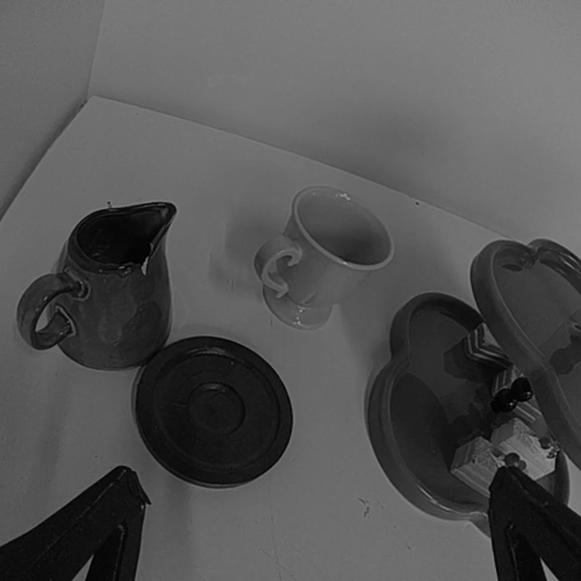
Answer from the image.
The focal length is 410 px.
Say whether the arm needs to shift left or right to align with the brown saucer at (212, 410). left
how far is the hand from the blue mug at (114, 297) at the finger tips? about 17.9 cm
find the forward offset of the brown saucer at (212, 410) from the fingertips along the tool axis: about 14.0 cm
